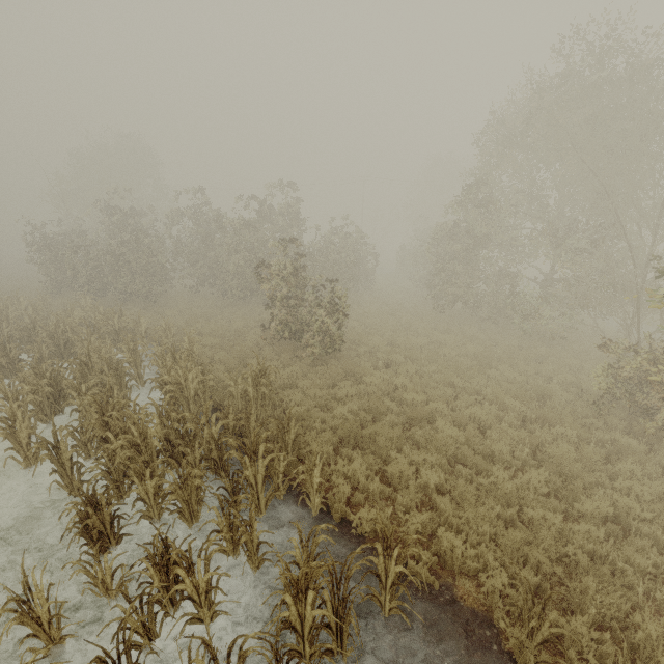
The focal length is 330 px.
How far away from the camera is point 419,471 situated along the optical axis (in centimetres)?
696

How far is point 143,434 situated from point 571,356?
15245 mm

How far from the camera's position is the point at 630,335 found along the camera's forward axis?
13.0 meters

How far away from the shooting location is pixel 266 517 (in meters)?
6.24

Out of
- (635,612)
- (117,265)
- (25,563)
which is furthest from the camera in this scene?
(117,265)

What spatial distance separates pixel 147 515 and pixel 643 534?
8690mm

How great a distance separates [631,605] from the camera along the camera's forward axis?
15.8 ft

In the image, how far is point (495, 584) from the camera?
4699 mm

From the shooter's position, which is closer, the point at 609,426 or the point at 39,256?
the point at 609,426

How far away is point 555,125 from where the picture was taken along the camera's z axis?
1410 cm

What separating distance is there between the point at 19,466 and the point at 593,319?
61.8 feet

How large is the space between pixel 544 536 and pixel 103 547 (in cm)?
717

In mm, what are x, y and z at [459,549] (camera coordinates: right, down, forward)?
(1910, 3266, 4988)

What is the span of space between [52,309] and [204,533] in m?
19.5

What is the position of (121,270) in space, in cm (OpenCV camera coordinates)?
(-1252, -368, 1978)

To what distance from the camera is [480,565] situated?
5.12m

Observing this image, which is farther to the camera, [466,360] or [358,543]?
[466,360]

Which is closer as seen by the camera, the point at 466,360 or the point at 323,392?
the point at 323,392

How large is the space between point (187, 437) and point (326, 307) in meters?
6.37

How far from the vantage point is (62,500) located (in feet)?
22.4

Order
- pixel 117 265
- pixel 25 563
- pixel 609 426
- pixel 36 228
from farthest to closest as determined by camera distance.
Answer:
pixel 36 228
pixel 117 265
pixel 609 426
pixel 25 563

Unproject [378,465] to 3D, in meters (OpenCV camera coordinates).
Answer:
(1.00, 2.88, 7.18)

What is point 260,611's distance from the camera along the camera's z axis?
189 inches
